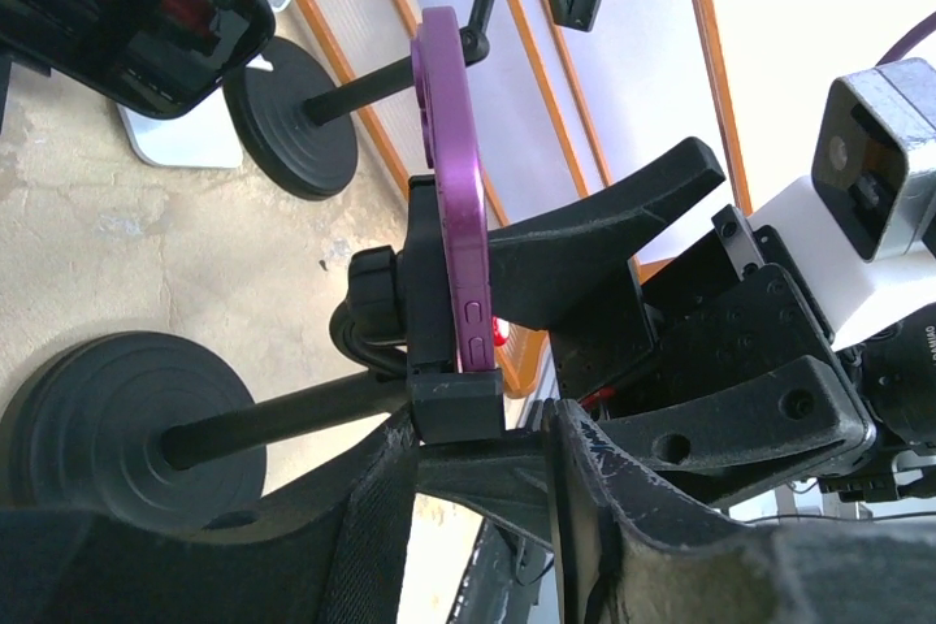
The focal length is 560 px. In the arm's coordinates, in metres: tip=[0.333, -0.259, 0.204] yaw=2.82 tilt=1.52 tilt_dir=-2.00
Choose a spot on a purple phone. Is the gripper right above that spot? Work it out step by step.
Purple phone: pixel (436, 44)
Spot straight below the gripper: (79, 503)
Offset right in the image ≈ -0.075 m (as if seen from straight overhead; perspective puts the point's pixel right of the landing spot)
Offset up in the image ≈ 0.036 m
Image right, in the arm's axes = (cos(yaw), sin(yaw)) = (cos(2.82), sin(2.82)) = (-0.949, 0.316)
Image up, in the arm's axes = (-sin(yaw), cos(yaw)) = (-0.316, -0.949)
Move = offset right × image right + offset up × image up = -0.075 × (-0.949, 0.316) + 0.036 × (-0.316, -0.949) = (0.060, -0.058) m
Target = tip + move = (0.333, -0.259) + (0.060, -0.058) = (0.393, -0.317) m
Distance to move = √(0.060² + (-0.058)²) = 0.083 m
Lined up (within 0.02 m)? 0.083 ≥ 0.02, so no
